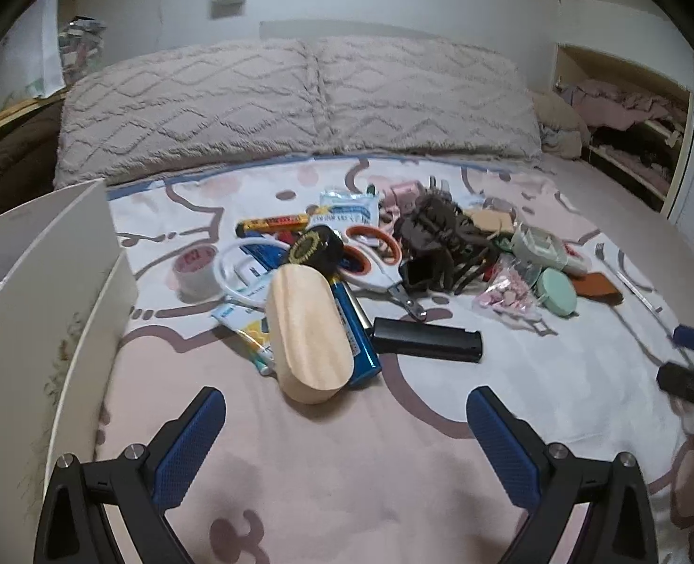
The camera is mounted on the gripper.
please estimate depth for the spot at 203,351 Around 0.178 m
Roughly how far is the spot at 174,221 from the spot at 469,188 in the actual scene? Around 0.409 m
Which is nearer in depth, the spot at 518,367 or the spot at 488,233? The spot at 518,367
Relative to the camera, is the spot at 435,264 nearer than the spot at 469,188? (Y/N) Y
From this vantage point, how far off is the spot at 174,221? Around 0.309 m
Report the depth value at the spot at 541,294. Around 0.222 m
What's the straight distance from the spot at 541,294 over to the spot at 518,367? Around 0.092 m
